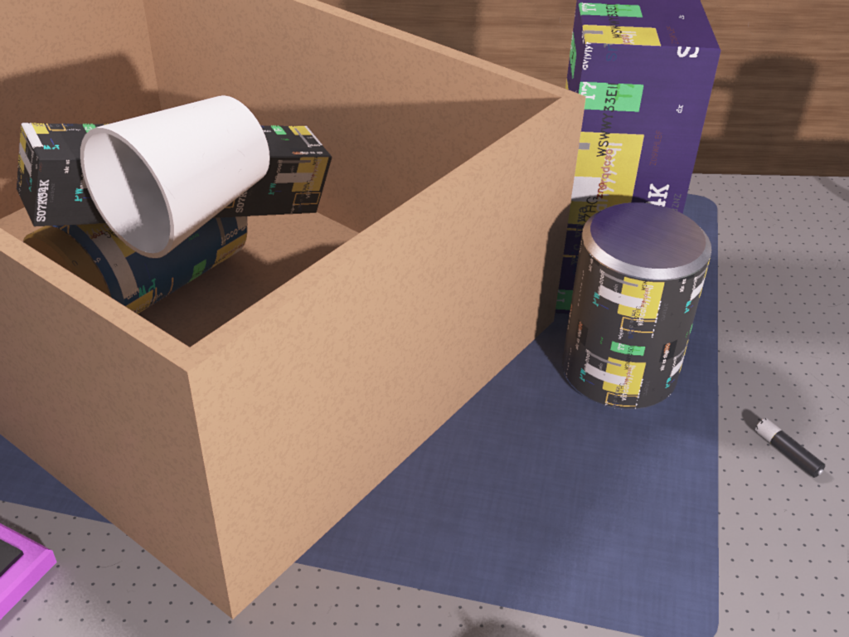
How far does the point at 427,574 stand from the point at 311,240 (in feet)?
1.004

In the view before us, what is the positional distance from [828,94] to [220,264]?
74.4 cm

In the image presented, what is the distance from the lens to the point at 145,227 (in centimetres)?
55.8

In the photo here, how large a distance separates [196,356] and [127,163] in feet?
0.712

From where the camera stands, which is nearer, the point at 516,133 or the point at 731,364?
the point at 516,133

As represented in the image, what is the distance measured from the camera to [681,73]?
1.827ft

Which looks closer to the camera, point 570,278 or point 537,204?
point 537,204

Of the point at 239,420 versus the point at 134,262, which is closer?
the point at 239,420

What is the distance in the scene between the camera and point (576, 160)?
0.588 metres

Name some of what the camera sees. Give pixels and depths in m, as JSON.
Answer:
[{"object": "battery", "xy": [790, 448], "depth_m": 0.573}, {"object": "box", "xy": [635, 109], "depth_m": 0.573}]

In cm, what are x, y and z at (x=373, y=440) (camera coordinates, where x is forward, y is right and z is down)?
(52.8, -2.8, 6.6)

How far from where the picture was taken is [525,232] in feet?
1.878

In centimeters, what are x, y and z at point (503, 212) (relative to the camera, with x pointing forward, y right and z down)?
(53.9, 4.4, -5.9)

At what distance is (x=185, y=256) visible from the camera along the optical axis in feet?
2.096

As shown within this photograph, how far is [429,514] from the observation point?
0.540 m

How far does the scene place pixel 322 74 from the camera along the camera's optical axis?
0.676 m

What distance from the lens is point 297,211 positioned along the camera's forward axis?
65.8 centimetres

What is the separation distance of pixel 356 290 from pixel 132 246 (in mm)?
169
